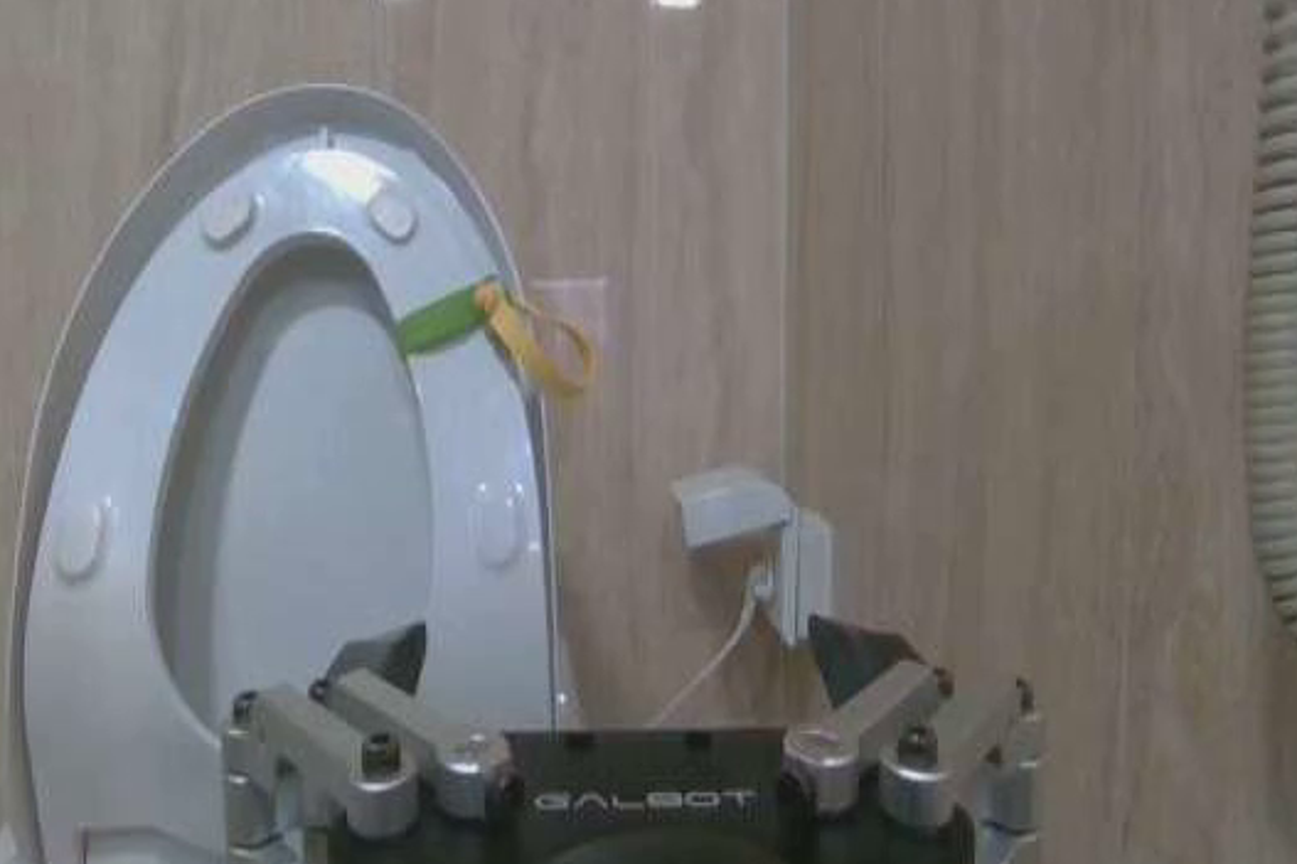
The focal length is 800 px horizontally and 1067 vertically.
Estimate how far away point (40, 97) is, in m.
0.879
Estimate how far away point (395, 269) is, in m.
0.617
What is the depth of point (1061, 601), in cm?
47.9
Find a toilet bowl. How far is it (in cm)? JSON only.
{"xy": [264, 488], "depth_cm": 63.3}
